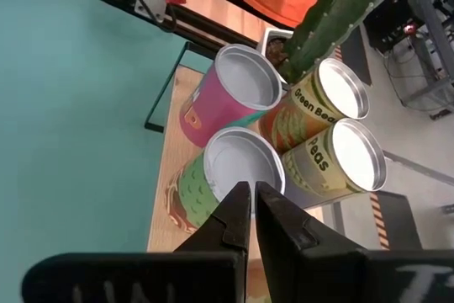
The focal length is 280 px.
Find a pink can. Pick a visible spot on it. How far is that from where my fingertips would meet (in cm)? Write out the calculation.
Where the fingertips would meet: pixel (257, 196), depth: about 10.9 cm
Pink can: pixel (219, 96), depth: about 21.4 cm
Ahead = object depth - fingertip depth = 21.4 - 10.9 = 10.5 cm
Right of the fingertips: about -1.9 cm
Down from the fingertips: about -6.0 cm
Total distance = sqrt(ahead^2 + right^2 + down^2) = sqrt(10.5^2 + (-1.9)^2 + (-6.0)^2) = 12.2 cm
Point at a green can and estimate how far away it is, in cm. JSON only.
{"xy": [215, 182], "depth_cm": 17.3}
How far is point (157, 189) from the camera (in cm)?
23.8
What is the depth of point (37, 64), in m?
0.370
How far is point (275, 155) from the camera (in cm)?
20.4
